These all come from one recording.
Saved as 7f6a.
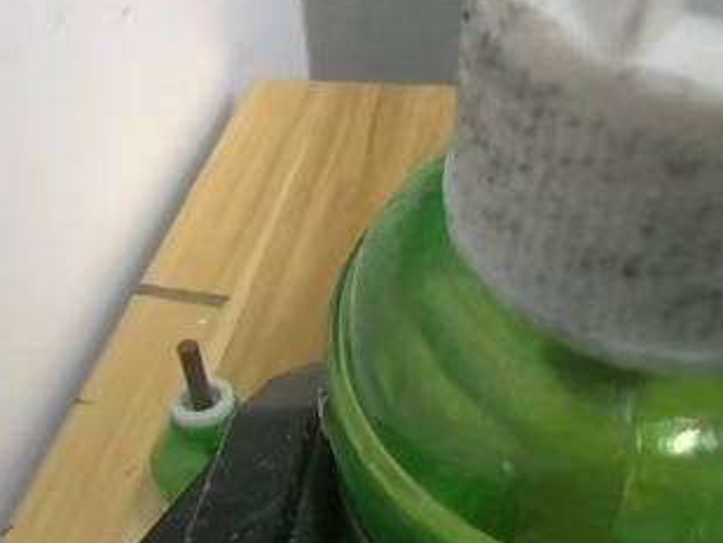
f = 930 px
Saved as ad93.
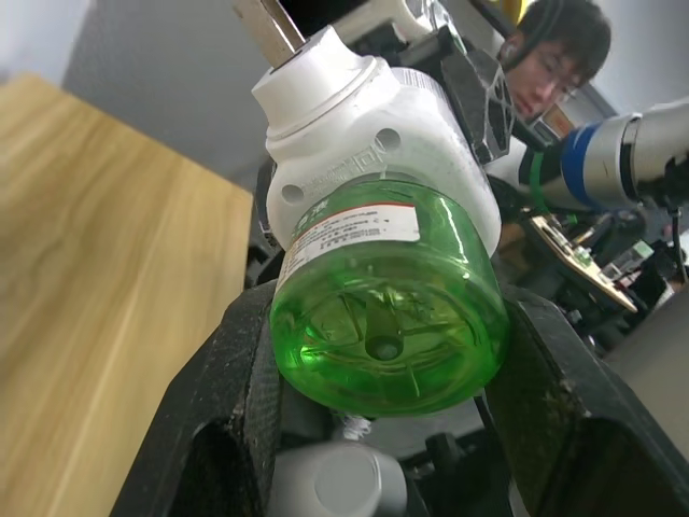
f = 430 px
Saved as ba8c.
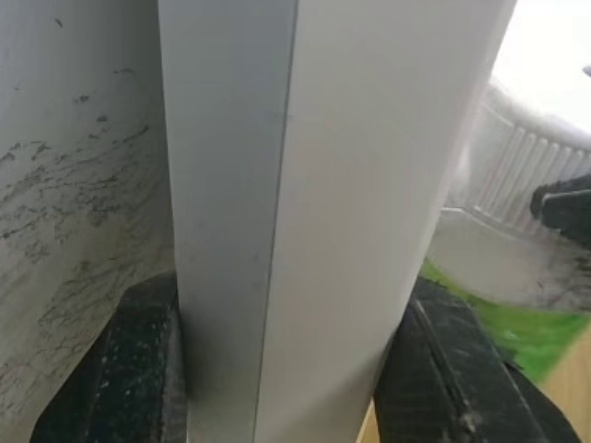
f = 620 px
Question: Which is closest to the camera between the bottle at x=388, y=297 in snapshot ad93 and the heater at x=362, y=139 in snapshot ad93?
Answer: the bottle

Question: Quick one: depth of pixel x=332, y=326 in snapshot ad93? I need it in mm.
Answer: roughly 75 mm

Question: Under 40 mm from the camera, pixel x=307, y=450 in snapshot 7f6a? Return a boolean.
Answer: false

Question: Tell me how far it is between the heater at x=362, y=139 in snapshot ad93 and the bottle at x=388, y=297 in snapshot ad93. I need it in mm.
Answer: roughly 39 mm

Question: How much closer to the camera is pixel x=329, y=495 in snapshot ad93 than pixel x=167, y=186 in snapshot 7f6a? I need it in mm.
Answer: 150 mm

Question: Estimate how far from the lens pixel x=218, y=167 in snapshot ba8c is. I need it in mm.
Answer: roughly 63 mm

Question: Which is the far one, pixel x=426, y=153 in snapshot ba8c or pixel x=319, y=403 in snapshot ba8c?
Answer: pixel x=319, y=403 in snapshot ba8c

